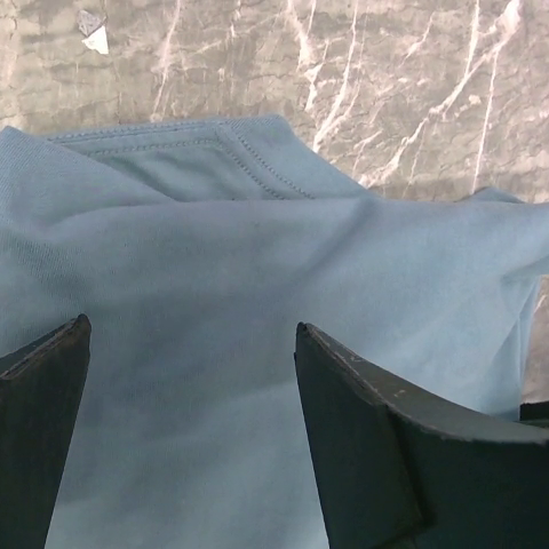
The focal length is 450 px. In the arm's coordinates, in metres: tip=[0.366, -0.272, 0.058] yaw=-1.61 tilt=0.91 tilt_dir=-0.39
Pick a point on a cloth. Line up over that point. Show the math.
Cloth: at (204, 237)
Spot straight below the gripper: (171, 322)
Error right in the image ≈ 0.011 m
Error up in the image ≈ 0.031 m
Image right, in the arm's axes = (cos(yaw), sin(yaw)) = (cos(-1.61), sin(-1.61)) = (-0.039, -0.999)
Image up, in the arm's axes = (-sin(yaw), cos(yaw)) = (0.999, -0.039)
Move = error right × image right + error up × image up = 0.011 × (-0.039, -0.999) + 0.031 × (0.999, -0.039) = (0.031, -0.012) m
Target = tip + move = (0.366, -0.272) + (0.031, -0.012) = (0.397, -0.284) m
Length of the move = √(0.031² + (-0.012)²) = 0.033 m
Lined up before moving (within 0.02 m)? 0.033 ≥ 0.02, so no
